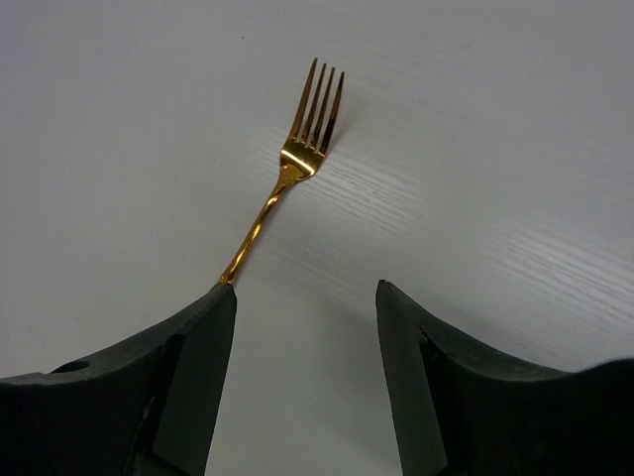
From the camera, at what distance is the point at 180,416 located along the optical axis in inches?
3.60

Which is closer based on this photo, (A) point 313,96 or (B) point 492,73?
(B) point 492,73

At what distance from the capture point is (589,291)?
0.188 meters

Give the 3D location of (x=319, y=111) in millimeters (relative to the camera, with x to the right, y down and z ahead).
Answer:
(0, -77, 232)

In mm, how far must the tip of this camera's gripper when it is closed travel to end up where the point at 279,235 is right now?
92

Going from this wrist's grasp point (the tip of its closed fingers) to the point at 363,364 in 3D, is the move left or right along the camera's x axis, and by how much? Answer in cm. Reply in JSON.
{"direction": "right", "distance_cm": 3.0}

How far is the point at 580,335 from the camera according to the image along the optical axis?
189 mm

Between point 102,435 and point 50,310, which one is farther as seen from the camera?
point 50,310

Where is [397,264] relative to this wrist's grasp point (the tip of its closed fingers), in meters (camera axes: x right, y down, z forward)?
(0.049, -0.006, 0.067)

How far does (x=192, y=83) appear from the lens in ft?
0.853

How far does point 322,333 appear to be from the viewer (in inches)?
8.92

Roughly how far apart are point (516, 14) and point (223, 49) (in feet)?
0.570

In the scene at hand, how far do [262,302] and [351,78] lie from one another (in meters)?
0.143

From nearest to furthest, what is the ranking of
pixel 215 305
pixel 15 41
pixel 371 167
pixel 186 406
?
1. pixel 186 406
2. pixel 215 305
3. pixel 371 167
4. pixel 15 41

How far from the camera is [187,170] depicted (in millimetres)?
258

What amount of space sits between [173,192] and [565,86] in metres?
0.235

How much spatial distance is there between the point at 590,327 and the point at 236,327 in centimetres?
19.2

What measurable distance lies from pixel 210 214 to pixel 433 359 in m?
0.200

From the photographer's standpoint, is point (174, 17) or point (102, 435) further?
point (174, 17)

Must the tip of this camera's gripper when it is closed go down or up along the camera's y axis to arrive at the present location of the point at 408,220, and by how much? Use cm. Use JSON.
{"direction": "up", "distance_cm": 3.0}

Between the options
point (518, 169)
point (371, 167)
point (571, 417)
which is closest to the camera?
point (571, 417)

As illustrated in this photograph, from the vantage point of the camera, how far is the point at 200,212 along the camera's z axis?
25.4cm

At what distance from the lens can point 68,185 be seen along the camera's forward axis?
0.949 feet

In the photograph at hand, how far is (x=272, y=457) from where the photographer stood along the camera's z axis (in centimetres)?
23.3

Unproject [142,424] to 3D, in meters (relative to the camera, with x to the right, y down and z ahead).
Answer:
(-0.033, 0.034, 0.072)

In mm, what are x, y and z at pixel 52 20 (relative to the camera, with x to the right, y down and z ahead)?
(-206, -171, 301)

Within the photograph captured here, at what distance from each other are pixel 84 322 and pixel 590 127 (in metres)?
0.335
